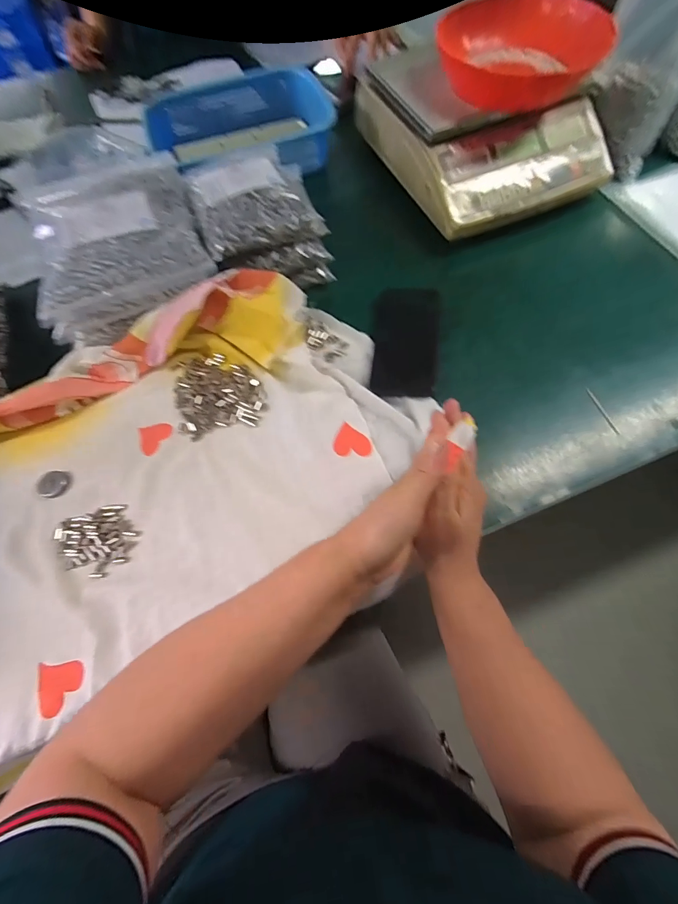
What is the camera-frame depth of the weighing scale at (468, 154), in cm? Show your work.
Edge pixels: (387, 169), (587, 96)
True size parallel to the image plane ≈ 30.9 cm
Size in pixels = √((587 − 387)² + (169 − 96)²) = 213 px
Focal length ≈ 380 px
Depth = focal length × true size ÷ size in pixels = 380 × 30.9 ÷ 213 = 55.1 cm
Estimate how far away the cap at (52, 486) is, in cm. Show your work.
Edge pixels: (36, 484), (71, 484)
True size parallel to the image plane ≈ 3.9 cm
Size in pixels = 71 − 36 = 35 px
Depth = focal length × true size ÷ size in pixels = 380 × 3.9 ÷ 35 = 42.3 cm
